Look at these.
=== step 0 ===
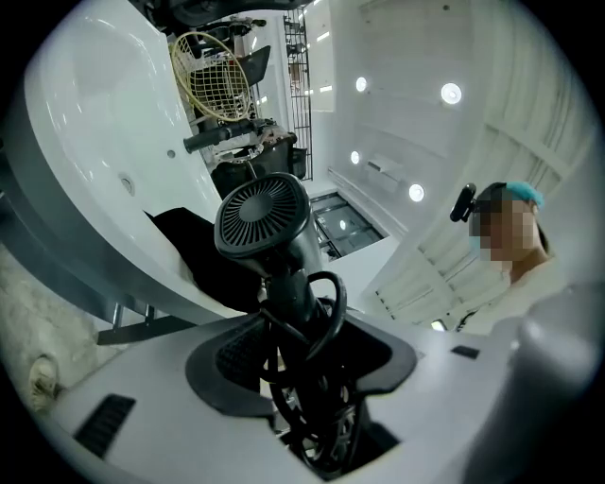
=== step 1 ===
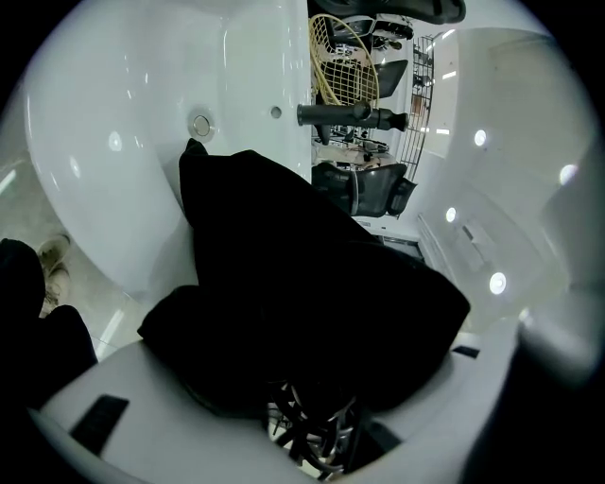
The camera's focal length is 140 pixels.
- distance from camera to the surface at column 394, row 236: 508 cm
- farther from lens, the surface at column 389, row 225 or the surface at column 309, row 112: The surface at column 389, row 225
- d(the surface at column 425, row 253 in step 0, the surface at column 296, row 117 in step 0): 592 cm
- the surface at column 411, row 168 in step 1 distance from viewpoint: 425 cm
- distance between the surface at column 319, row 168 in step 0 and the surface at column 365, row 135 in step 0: 255 cm
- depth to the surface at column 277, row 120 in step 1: 21 cm
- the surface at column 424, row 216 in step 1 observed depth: 486 cm
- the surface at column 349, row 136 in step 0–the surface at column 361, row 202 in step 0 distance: 277 cm
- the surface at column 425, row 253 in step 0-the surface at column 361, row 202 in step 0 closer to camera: The surface at column 425, row 253 in step 0
